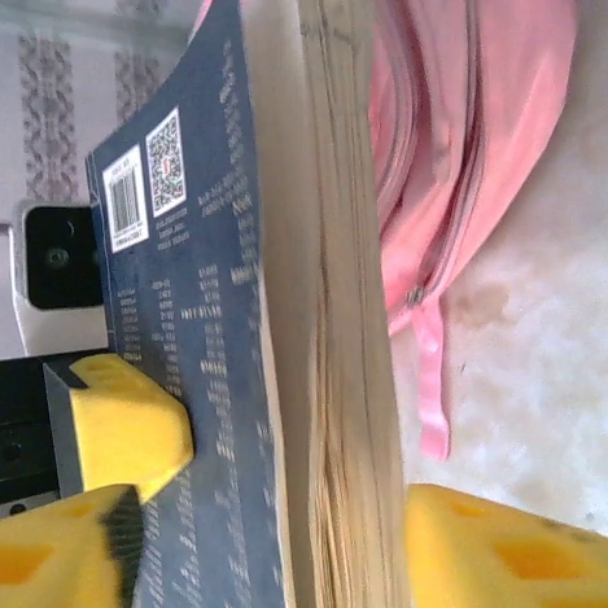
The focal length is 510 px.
Prompt: Along the approach axis, how far is the book ahead of the jaws? Round it.
Response: 2 inches

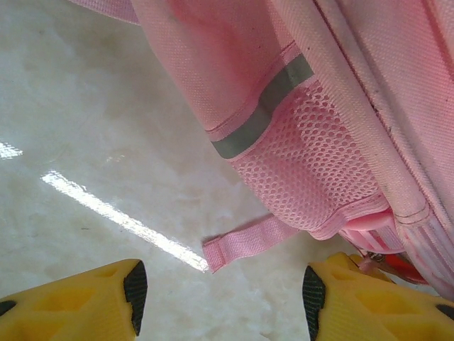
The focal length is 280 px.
Prompt: Along the approach axis, how far is the strap at x=246, y=241 ahead of the jaws?
A) 7 inches
B) 4 inches
C) 2 inches
Response: B)

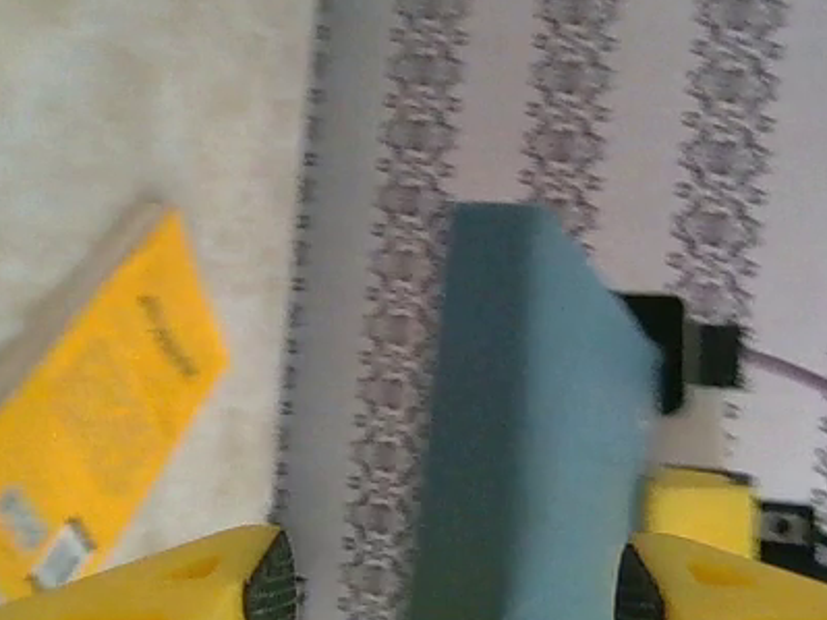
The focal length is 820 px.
Prompt: Along the approach axis, how far is the yellow-orange book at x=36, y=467 ahead of the jaws?
A) 5 inches
B) 10 inches
Response: B)

